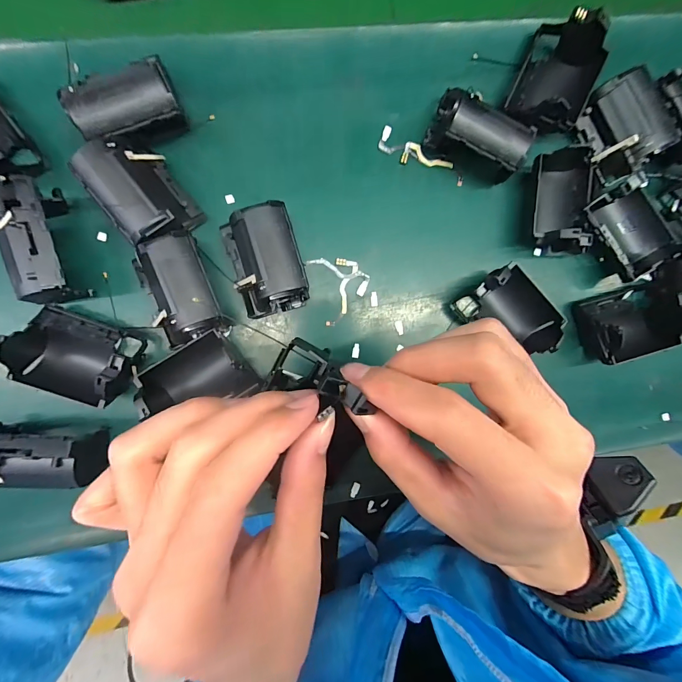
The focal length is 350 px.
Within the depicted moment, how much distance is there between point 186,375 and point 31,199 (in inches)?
5.57

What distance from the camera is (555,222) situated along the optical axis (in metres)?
0.280

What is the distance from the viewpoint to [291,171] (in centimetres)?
27.1

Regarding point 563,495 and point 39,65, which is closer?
point 563,495

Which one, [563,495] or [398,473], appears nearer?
[563,495]

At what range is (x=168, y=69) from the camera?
0.814 feet

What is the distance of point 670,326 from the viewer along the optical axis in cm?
27.8

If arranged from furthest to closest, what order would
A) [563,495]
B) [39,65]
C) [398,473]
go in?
1. [39,65]
2. [398,473]
3. [563,495]

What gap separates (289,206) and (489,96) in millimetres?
181

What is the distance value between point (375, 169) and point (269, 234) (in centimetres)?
11.0

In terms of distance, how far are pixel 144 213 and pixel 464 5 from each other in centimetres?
52.6

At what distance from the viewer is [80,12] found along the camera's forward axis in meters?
0.380

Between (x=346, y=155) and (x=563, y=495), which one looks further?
(x=346, y=155)

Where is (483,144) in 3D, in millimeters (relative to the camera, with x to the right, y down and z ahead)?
(100, -138, 244)

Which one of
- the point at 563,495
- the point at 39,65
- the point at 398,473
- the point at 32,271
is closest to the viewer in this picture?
the point at 563,495

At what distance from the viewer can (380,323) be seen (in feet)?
0.913

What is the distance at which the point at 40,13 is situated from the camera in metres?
0.363

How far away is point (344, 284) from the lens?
27.4cm

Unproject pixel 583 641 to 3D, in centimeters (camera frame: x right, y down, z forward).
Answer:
(16.4, 20.3, 23.5)

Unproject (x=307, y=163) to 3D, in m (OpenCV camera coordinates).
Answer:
(-0.026, -0.139, 0.272)

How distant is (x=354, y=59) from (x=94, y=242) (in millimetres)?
237

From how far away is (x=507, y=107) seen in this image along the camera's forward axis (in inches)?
10.66

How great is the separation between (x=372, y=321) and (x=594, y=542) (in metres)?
0.196
